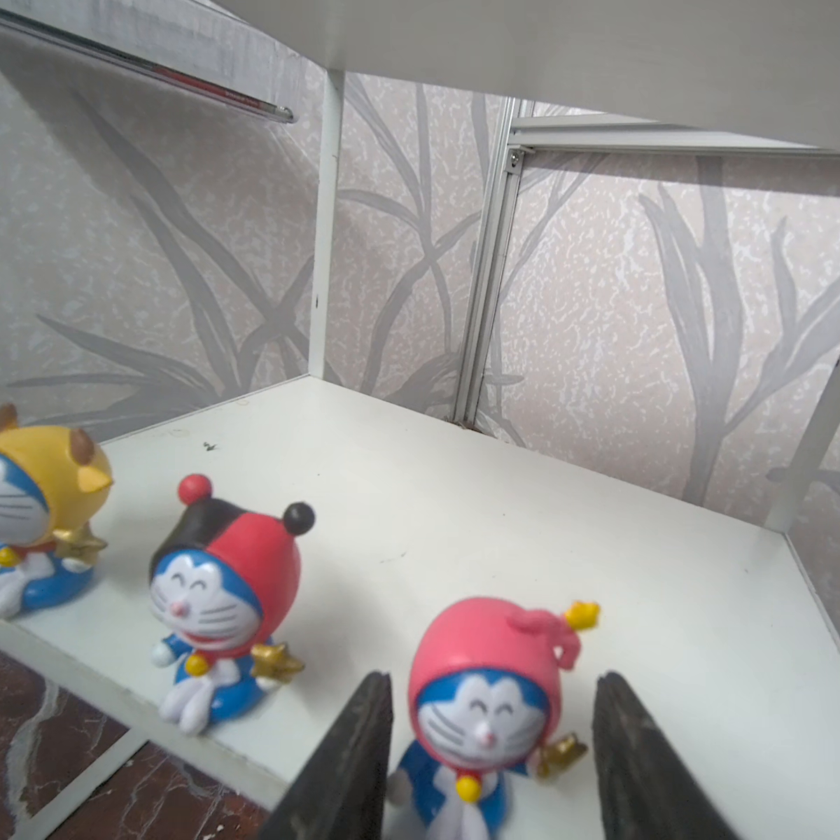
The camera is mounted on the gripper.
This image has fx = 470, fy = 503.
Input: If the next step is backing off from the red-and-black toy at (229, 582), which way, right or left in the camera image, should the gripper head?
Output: Right.
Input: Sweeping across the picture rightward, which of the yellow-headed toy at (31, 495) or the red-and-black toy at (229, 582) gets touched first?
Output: The yellow-headed toy.
